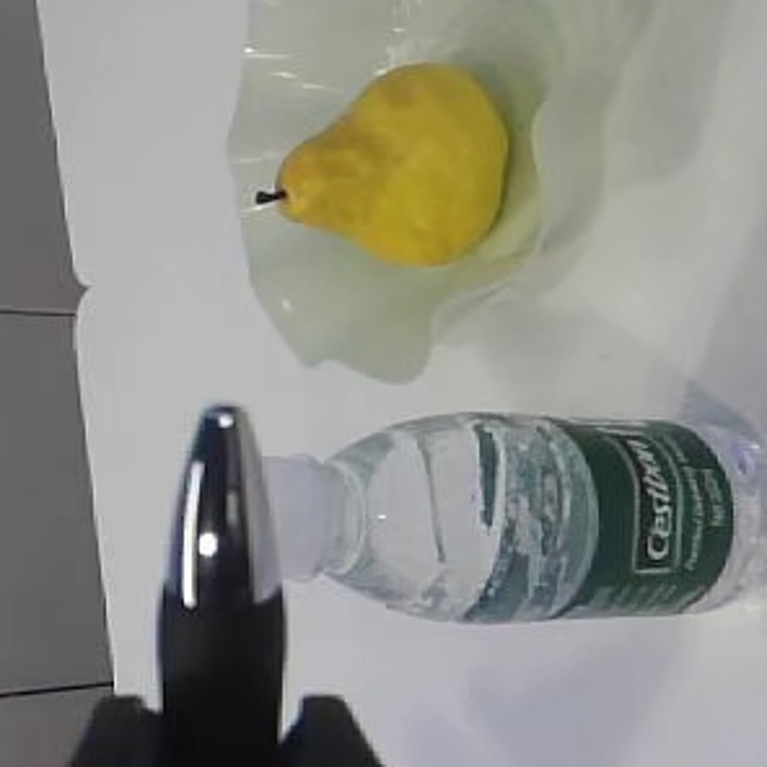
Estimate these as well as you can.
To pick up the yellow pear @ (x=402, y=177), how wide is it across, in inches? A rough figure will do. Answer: about 3 inches
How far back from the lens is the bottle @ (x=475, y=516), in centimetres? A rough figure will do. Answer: about 33 centimetres
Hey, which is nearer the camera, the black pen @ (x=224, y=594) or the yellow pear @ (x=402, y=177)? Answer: the black pen
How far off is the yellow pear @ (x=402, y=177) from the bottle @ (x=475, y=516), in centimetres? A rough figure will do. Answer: about 18 centimetres
